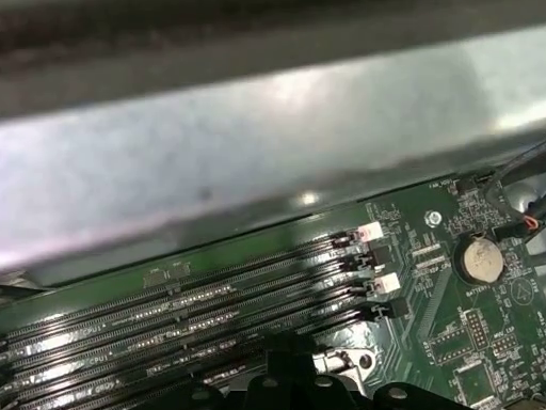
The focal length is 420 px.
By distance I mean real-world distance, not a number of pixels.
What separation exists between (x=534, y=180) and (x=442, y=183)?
7.1 cm

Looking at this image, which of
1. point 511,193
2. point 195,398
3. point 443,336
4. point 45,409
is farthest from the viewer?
point 511,193

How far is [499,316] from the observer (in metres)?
0.196

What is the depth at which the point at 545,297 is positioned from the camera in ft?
0.666

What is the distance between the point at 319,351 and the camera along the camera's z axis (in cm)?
17.1

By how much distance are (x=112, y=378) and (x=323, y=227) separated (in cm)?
10.1

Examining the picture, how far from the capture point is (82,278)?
0.523 ft

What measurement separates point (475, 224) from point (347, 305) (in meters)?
0.077

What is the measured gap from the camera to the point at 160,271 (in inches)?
6.49

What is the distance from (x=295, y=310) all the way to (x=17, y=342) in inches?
4.06

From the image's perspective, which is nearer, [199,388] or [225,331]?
[199,388]

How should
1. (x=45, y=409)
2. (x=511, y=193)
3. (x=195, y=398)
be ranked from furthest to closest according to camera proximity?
(x=511, y=193) → (x=45, y=409) → (x=195, y=398)

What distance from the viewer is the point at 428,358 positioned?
0.603 feet

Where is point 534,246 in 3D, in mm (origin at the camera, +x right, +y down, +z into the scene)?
(138, 22, 225)

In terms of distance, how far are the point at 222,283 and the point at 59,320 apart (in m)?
0.061

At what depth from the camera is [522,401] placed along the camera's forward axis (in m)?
0.188

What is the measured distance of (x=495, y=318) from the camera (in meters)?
0.195

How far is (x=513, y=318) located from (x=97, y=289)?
183 millimetres

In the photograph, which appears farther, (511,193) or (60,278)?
(511,193)

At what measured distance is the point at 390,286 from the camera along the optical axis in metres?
0.167

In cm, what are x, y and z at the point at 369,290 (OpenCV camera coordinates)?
(3.8, 3.4, 17.0)

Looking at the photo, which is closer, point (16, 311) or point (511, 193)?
point (16, 311)

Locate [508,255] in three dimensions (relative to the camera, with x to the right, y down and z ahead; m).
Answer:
(0.112, 0.024, 0.203)
